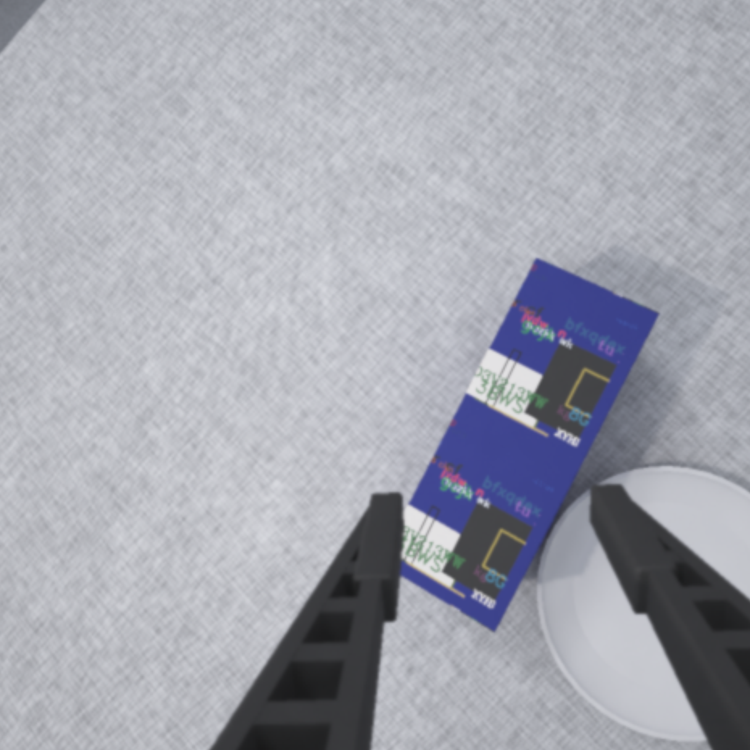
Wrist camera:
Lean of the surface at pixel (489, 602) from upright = 90°
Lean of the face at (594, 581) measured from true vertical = 90°
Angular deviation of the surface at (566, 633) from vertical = 66°
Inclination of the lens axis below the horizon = 74°
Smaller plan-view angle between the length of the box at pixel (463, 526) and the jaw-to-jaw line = 60°
